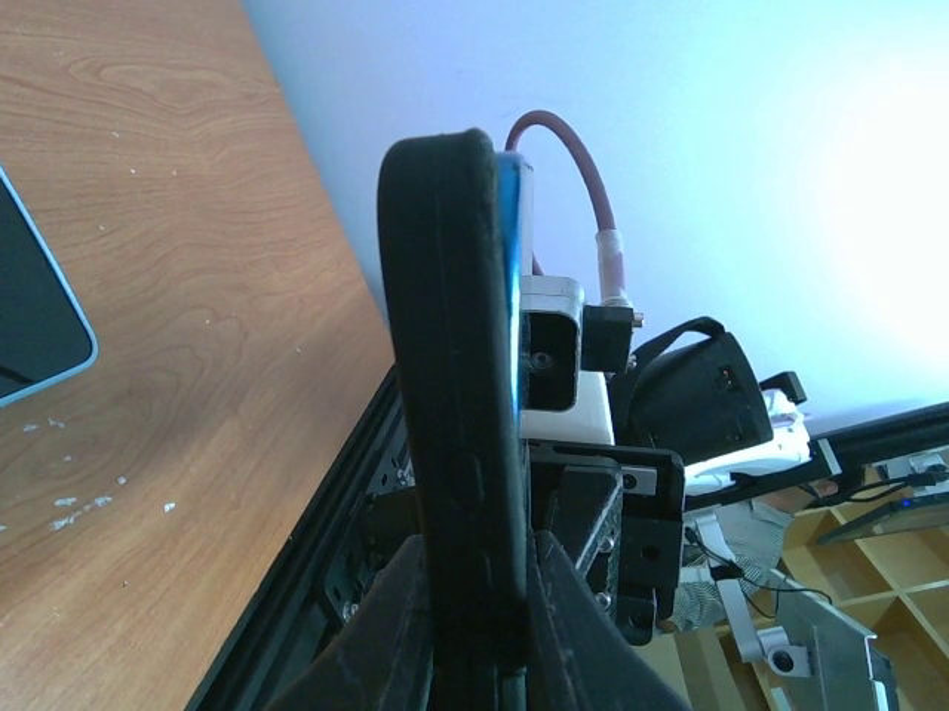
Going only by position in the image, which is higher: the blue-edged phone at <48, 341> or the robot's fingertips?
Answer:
The blue-edged phone at <48, 341>.
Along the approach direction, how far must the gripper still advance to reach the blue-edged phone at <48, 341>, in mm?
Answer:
160 mm.
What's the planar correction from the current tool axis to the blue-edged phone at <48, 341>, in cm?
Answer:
Left: 19 cm / down: 3 cm.
